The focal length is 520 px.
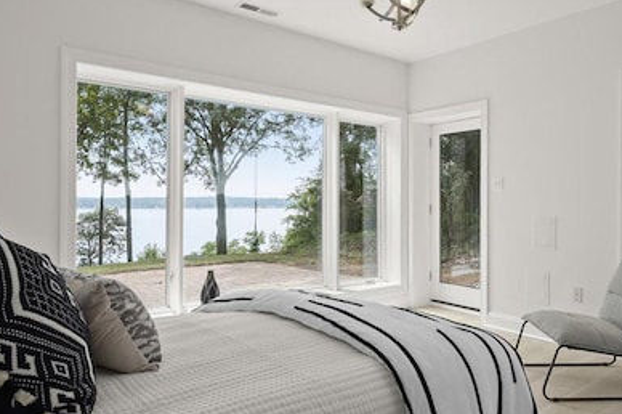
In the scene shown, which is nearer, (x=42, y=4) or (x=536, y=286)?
(x=42, y=4)

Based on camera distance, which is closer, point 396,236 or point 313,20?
point 313,20

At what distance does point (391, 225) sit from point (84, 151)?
301 cm

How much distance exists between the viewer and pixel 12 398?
1.07 meters

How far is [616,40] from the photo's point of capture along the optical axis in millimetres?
3549

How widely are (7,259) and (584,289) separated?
3.83m

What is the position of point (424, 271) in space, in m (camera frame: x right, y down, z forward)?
(1.25, 0.71, 5.51)

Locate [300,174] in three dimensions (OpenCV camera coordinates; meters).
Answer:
(-0.08, -0.32, 5.01)

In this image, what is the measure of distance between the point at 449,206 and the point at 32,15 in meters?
3.90

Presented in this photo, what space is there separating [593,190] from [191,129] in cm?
322

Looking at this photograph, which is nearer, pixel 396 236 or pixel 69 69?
pixel 69 69

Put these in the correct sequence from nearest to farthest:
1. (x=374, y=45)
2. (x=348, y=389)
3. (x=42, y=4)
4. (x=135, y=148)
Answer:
1. (x=348, y=389)
2. (x=42, y=4)
3. (x=135, y=148)
4. (x=374, y=45)

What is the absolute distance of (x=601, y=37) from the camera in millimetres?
3640

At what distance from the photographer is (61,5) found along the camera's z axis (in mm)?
3487

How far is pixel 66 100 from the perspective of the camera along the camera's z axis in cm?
353

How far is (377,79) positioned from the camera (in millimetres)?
5119

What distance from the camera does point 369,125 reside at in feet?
17.9

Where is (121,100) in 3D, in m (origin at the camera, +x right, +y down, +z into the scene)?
(-1.38, -0.79, 4.02)

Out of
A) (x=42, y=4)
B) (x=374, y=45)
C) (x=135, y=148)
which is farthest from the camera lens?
(x=374, y=45)

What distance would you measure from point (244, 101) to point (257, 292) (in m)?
2.47

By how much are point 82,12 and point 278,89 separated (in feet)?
4.95

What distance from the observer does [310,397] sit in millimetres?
1350

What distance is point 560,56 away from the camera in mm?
3935
